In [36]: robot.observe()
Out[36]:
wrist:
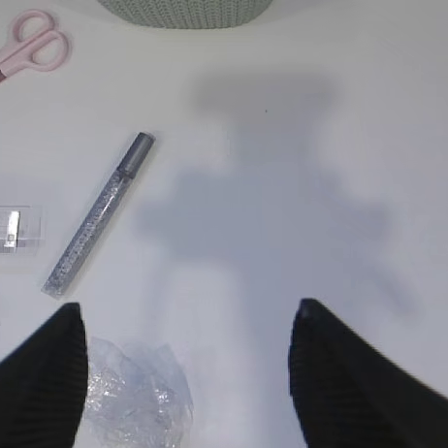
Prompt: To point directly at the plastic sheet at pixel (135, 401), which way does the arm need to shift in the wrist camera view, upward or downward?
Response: Down.

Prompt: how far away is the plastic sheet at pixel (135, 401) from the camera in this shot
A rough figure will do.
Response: 312 millimetres.

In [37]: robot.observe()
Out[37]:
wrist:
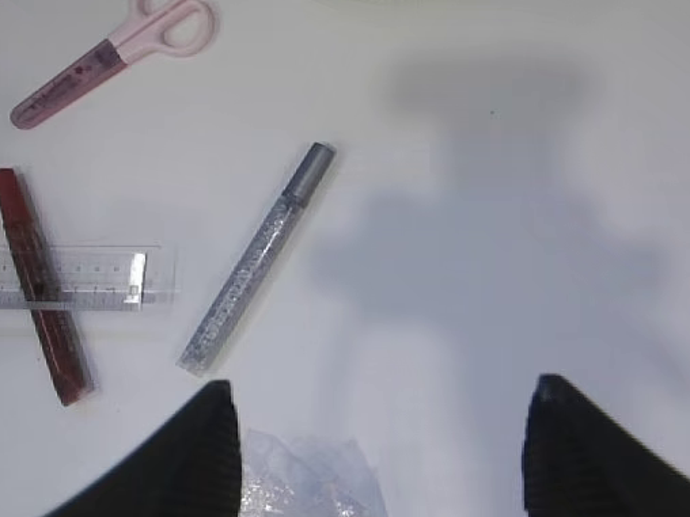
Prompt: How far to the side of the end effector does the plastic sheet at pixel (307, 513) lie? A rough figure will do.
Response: 31 millimetres to the left.

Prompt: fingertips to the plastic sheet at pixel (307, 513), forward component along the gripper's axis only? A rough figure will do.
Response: 136 millimetres.

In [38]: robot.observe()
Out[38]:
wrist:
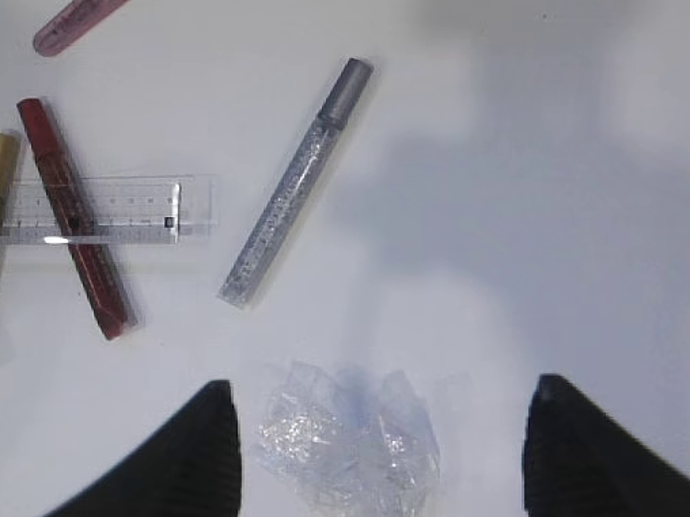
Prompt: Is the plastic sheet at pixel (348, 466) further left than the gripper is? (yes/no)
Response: Yes.

